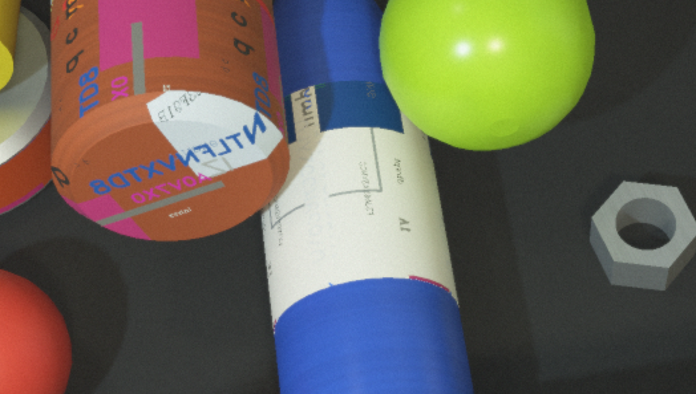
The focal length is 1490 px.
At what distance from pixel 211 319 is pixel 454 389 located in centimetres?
11.0

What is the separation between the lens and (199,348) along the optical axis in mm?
514

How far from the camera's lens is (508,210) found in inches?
20.89

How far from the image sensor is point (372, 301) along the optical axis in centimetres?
44.9

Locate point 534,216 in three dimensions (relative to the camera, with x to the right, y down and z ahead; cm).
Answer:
(6.7, 0.7, 52.8)

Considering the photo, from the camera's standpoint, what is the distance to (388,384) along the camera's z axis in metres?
0.435

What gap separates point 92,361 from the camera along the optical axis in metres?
0.515

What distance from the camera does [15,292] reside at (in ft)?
1.556

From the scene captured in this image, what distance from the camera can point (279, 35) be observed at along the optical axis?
51.3 cm

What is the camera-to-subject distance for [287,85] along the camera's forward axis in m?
0.499

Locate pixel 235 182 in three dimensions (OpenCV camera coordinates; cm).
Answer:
(-3.5, -0.4, 46.1)

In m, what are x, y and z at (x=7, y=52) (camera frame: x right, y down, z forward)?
(-0.114, -0.048, 0.506)

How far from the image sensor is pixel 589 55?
47.0 centimetres
